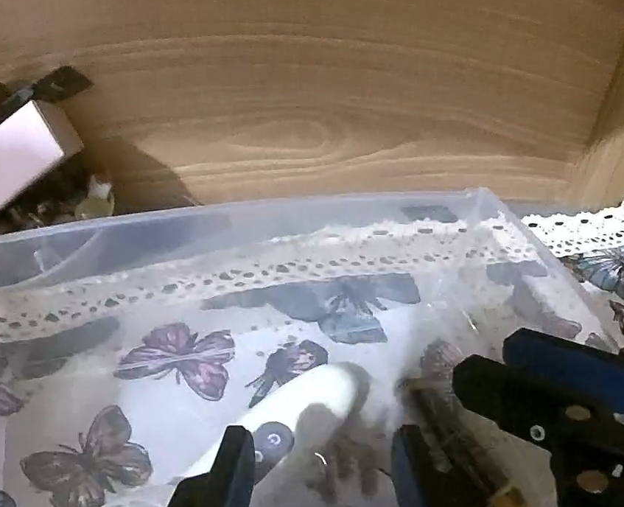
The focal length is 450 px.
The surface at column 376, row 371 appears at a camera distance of 21 cm.
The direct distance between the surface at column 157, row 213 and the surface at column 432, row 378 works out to 15 cm.
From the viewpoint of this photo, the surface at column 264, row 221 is 20 cm away.
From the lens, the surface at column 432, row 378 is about 21 cm away.
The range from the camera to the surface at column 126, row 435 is 17 cm.
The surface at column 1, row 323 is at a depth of 18 cm.
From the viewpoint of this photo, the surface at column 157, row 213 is 17 cm away.
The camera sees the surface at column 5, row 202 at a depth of 18 cm.
